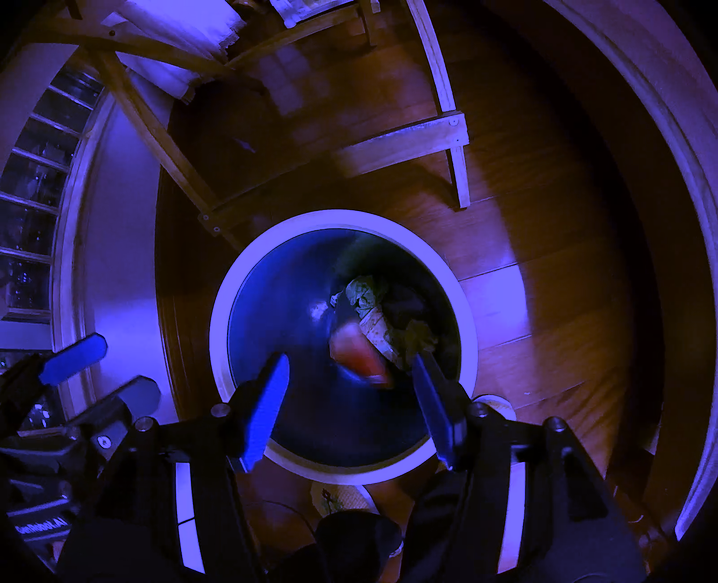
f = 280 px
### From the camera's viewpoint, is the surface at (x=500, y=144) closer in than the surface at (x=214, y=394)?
Yes

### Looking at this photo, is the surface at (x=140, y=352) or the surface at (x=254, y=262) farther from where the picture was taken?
surface at (x=140, y=352)

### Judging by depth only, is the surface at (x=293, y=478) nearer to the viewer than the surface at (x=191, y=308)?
Yes

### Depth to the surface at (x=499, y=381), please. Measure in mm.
398

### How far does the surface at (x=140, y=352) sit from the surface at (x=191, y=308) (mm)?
178

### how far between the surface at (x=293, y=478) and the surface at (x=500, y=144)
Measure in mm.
811

